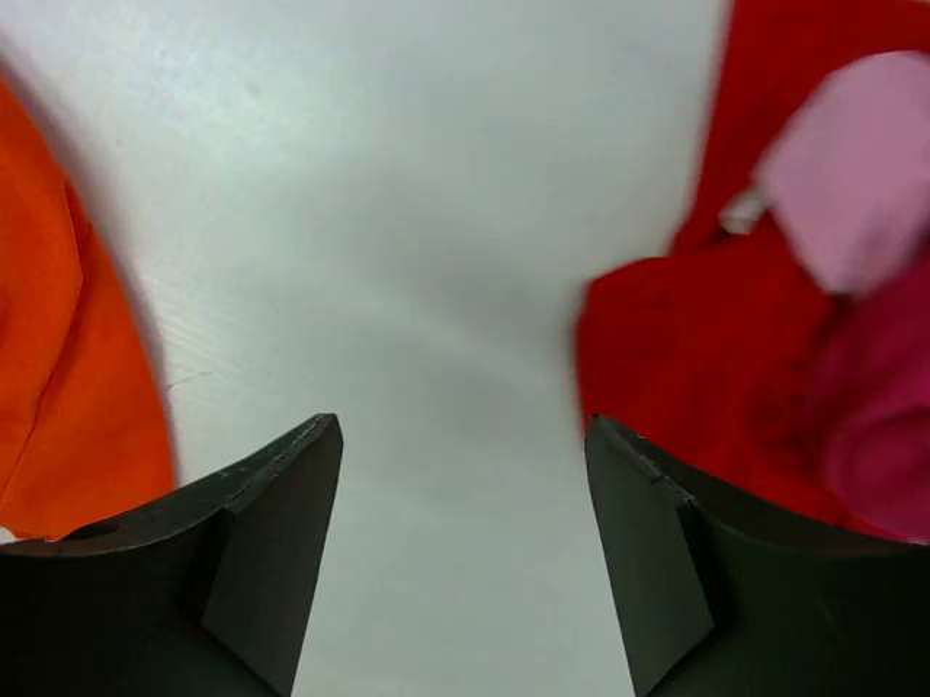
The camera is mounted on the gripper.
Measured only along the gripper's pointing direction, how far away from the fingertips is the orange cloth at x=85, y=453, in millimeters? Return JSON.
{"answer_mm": 53}
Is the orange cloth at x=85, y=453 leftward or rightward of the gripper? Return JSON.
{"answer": "left"}
